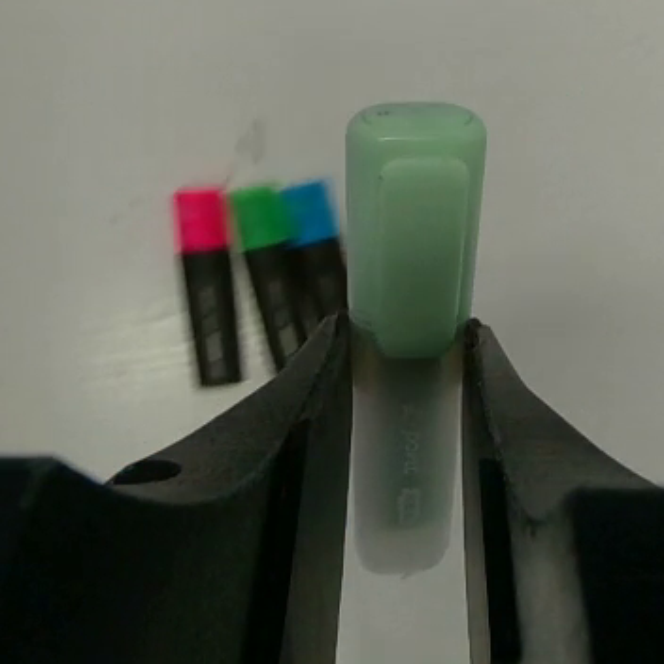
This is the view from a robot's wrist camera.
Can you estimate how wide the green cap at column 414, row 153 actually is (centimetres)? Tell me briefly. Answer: Somewhere near 2.2 cm.
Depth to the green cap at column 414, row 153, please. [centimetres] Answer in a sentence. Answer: The camera is 11.8 cm from the green cap at column 414, row 153.
